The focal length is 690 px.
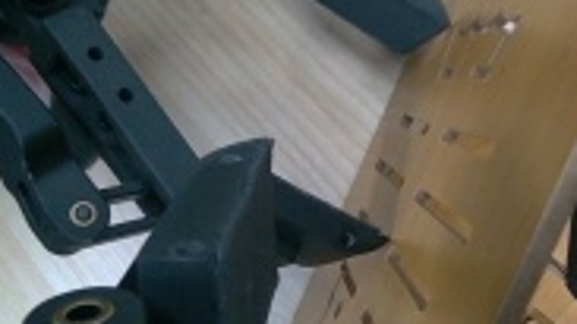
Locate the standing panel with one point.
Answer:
(537, 58)

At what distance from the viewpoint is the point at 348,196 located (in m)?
0.23

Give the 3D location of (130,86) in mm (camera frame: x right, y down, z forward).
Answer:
(-31, -15, 143)

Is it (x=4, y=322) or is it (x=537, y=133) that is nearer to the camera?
(x=537, y=133)

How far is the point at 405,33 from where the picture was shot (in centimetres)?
19.7

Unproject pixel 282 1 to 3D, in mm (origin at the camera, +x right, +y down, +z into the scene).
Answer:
(-1, -58, 247)

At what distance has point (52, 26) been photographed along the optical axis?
14.0cm

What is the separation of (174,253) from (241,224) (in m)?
0.01

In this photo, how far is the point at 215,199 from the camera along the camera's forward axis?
0.277 feet

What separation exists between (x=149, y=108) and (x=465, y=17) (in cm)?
8.8

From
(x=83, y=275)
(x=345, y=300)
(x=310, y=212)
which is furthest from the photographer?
(x=83, y=275)

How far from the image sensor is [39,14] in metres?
0.14

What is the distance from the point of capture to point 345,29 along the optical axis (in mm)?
237

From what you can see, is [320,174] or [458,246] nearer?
[458,246]

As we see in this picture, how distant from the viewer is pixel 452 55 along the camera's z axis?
176 mm

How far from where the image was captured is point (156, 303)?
73 millimetres

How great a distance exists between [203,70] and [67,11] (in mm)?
117

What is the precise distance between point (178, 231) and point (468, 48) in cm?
11.1
